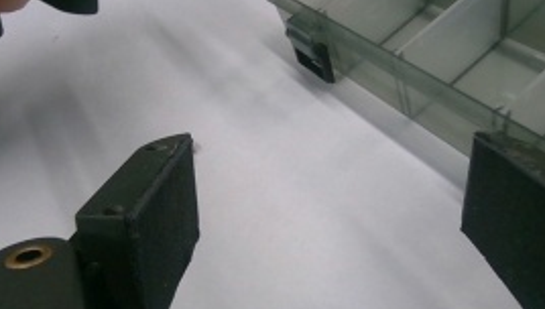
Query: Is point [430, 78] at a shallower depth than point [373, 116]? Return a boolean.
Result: True
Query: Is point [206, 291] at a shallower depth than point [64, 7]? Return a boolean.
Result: False
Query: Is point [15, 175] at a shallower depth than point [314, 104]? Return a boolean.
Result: False
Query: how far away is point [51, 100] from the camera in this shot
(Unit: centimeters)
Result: I'd say 32.5 centimeters.
